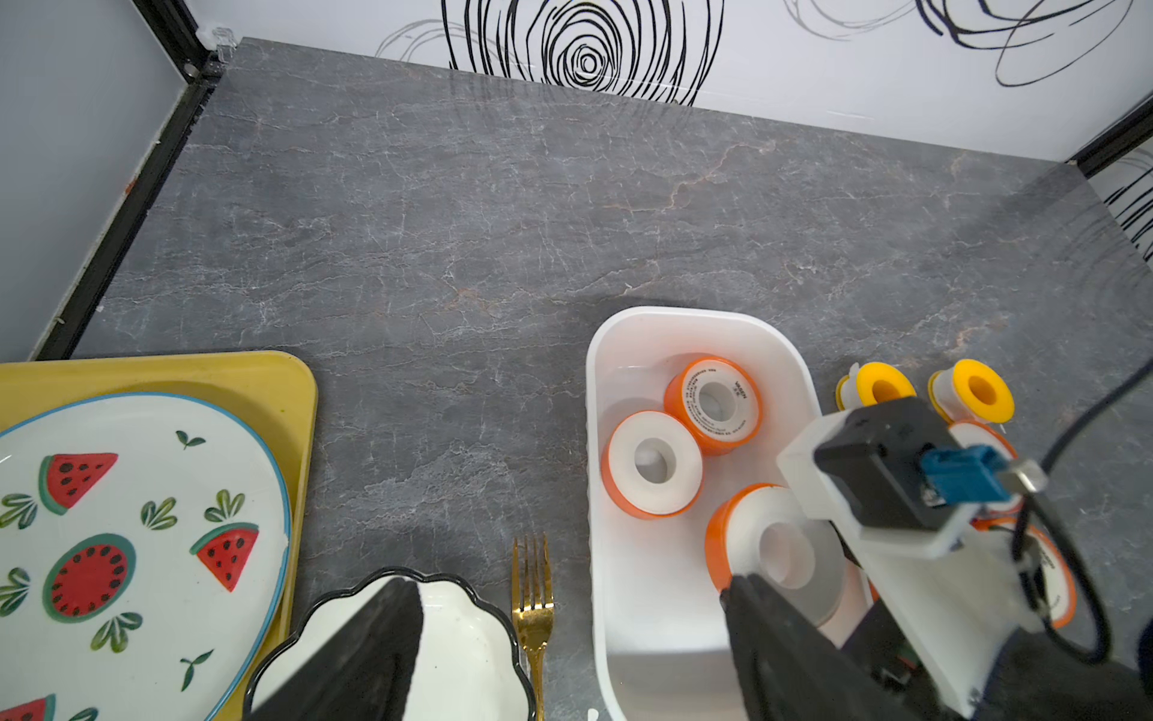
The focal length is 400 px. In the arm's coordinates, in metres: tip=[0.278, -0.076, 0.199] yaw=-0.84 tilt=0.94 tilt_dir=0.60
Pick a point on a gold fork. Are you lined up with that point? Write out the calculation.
Gold fork: at (534, 594)
Spot straight below the gripper: (525, 583)
Gap right in the image ≈ 0.006 m
Gap up in the image ≈ -0.007 m
Image right, in the arm's axes = (cos(yaw), sin(yaw)) = (cos(-0.84), sin(-0.84)) = (0.667, -0.745)
Image up, in the arm's axes = (-sin(yaw), cos(yaw)) = (0.745, 0.667)
Move = gap right · image right + gap up · image up = 0.006 · (0.667, -0.745) + (-0.007) · (0.745, 0.667) = (-0.001, -0.009) m
Target = tip + move = (0.278, -0.076) + (-0.001, -0.009) = (0.277, -0.085) m
Distance to move = √((-0.001)² + (-0.009)²) = 0.009 m
Lined up (within 0.02 m)? 0.009 < 0.02, so yes
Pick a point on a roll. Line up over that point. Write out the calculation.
Roll: at (650, 461)
Spot straight below the gripper: (525, 583)
Gap right in the image ≈ 0.089 m
Gap up in the image ≈ 0.075 m
Image right, in the arm's axes = (cos(yaw), sin(yaw)) = (cos(-0.84), sin(-0.84)) = (0.667, -0.745)
Image up, in the arm's axes = (-sin(yaw), cos(yaw)) = (0.745, 0.667)
Move = gap right · image right + gap up · image up = 0.089 · (0.667, -0.745) + 0.075 · (0.745, 0.667) = (0.115, -0.016) m
Target = tip + move = (0.278, -0.076) + (0.115, -0.016) = (0.393, -0.092) m
Distance to move = √(0.115² + (-0.016)²) = 0.116 m
Already lined up (within 0.02 m)? 0.116 ≥ 0.02, so no
